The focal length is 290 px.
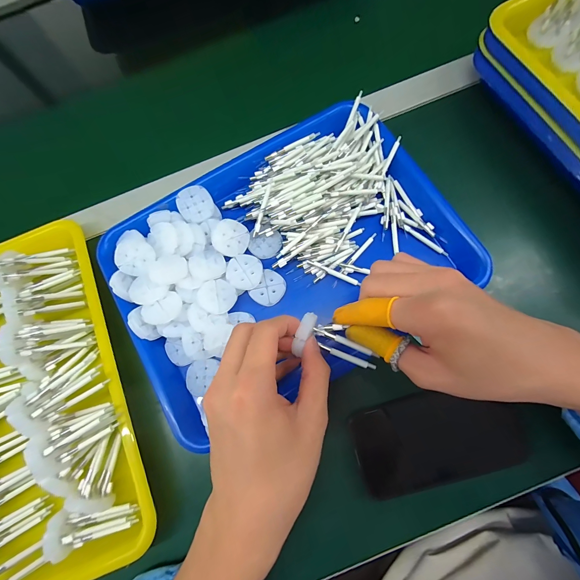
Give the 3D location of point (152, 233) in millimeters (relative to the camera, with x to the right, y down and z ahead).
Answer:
(-139, -56, 292)

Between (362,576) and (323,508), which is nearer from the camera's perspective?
(323,508)

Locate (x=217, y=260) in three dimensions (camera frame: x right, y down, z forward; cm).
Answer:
(-7.3, -2.9, 28.9)

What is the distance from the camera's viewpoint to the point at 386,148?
31.0 centimetres

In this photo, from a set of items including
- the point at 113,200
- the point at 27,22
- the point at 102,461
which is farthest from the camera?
the point at 27,22

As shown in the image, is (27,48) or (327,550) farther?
(27,48)

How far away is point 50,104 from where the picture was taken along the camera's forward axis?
1.008 m

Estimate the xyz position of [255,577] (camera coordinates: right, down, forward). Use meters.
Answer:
(-0.021, 0.172, 0.163)

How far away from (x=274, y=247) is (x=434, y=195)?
170 millimetres

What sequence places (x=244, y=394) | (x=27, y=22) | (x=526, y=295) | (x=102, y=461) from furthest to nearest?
(x=27, y=22) > (x=526, y=295) > (x=102, y=461) > (x=244, y=394)

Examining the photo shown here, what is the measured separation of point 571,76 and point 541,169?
0.086 m

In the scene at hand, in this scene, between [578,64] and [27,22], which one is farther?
[27,22]

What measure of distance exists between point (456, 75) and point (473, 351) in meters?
0.384

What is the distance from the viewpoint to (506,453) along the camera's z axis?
1.147 ft

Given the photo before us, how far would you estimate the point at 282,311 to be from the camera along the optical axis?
11.34 inches

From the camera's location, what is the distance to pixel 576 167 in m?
0.278

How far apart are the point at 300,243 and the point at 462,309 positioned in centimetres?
16.6

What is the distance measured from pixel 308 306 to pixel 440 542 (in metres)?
0.304

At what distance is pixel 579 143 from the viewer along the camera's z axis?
0.268 m

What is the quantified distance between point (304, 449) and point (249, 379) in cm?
6.0

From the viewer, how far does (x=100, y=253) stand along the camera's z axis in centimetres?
28.9

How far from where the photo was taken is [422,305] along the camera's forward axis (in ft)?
0.546

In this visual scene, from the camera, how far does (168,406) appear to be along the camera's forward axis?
9.89 inches
